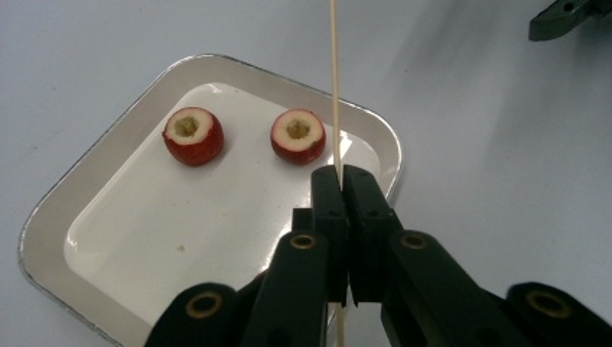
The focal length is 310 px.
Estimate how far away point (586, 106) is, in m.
0.186
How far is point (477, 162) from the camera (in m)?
0.173
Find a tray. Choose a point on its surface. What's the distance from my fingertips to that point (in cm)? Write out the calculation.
Where the fingertips would meet: pixel (332, 194), depth ~ 11.4 cm
Tray: pixel (145, 227), depth ~ 16.2 cm
Forward = object depth - fingertip depth = 16.2 - 11.4 = 4.8 cm
Right of the fingertips ~ -9.3 cm
Down from the fingertips ~ 2.0 cm
Total distance = sqrt(forward**2 + right**2 + down**2) = sqrt(4.8**2 + (-9.3)**2 + 2.0**2) = 10.7 cm
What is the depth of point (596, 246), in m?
0.149
